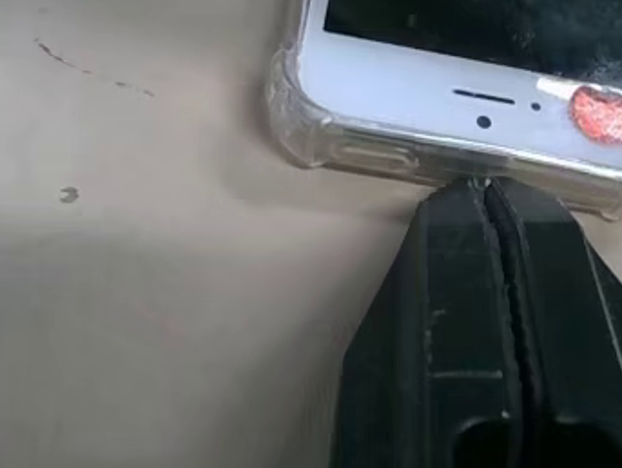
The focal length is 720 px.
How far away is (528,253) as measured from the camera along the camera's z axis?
0.077 meters

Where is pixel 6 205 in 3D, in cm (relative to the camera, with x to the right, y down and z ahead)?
(-3.8, -0.4, 9.7)

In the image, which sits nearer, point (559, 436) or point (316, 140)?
point (559, 436)

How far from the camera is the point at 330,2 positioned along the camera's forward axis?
10.6cm

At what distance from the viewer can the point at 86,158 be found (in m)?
0.101

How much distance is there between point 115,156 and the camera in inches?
4.01

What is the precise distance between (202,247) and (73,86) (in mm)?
32

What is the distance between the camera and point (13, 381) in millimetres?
88

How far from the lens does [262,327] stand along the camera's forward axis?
0.300ft

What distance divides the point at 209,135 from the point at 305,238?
0.021 m

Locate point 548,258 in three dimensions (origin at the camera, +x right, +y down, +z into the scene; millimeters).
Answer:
(26, 3, 75)

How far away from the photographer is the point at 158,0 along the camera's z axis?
11.5 cm

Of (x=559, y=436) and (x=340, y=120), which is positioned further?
(x=340, y=120)

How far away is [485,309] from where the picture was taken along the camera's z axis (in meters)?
0.067

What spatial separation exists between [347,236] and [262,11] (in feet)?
0.140
